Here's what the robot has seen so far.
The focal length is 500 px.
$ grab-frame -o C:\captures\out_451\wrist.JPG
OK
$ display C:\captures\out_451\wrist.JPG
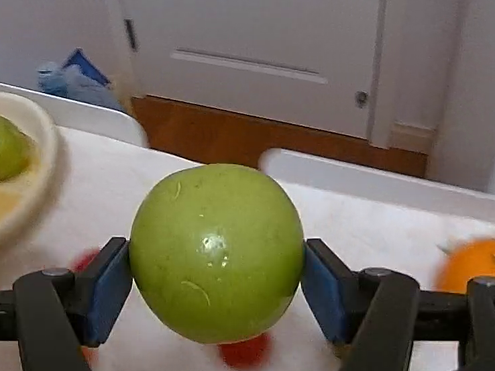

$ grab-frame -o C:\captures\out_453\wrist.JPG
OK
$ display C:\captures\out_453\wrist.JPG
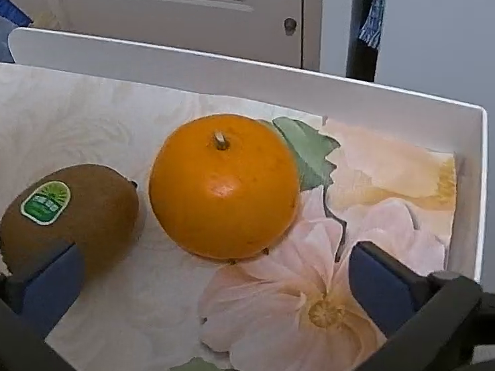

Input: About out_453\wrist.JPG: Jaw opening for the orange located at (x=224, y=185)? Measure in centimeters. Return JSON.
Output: {"answer_cm": 6.1}
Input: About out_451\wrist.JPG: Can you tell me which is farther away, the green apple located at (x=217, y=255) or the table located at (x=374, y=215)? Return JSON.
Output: {"answer": "table"}
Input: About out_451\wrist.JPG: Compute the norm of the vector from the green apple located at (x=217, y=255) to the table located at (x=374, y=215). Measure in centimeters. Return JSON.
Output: {"answer_cm": 24.5}
